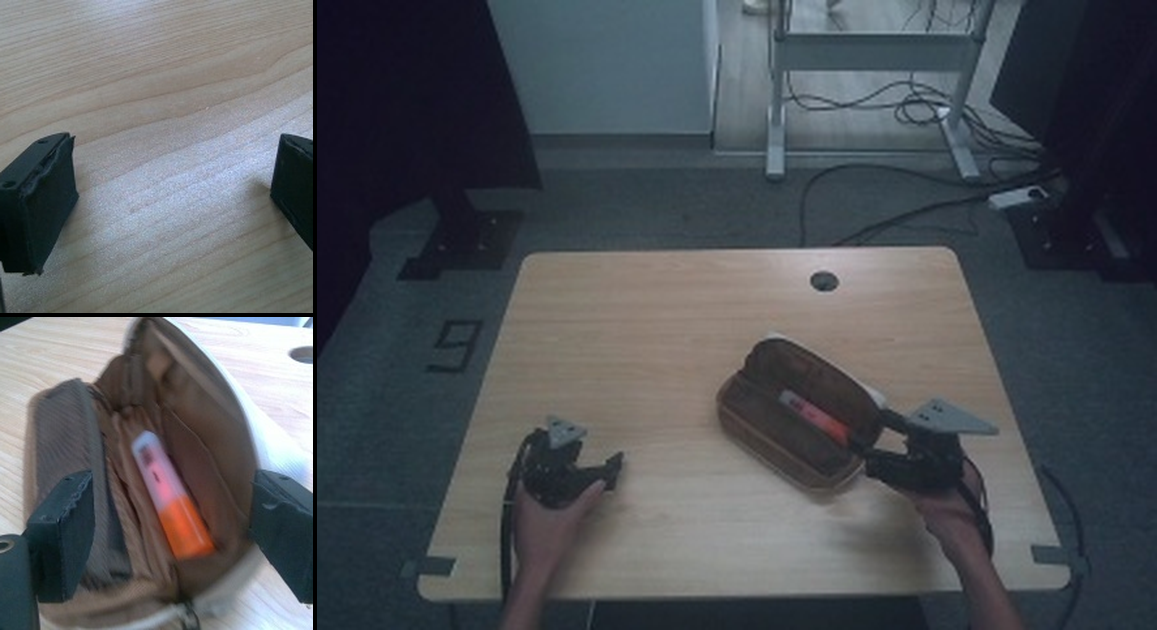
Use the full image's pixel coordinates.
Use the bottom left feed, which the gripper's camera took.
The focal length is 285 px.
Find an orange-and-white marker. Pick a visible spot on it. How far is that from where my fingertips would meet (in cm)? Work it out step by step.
Where the fingertips would meet: at (170, 489), depth ≈ 11.2 cm
Orange-and-white marker: at (168, 496), depth ≈ 19.6 cm
Ahead = object depth − fingertip depth = 19.6 − 11.2 = 8.4 cm
Right of the fingertips ≈ 0.5 cm
Down from the fingertips ≈ 0.9 cm
Distance = √(ahead² + right² + down²) = √(8.4² + 0.5² + 0.9²) = 8.5 cm
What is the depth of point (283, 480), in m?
0.090
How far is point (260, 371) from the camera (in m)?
0.337
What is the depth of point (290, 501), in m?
0.079
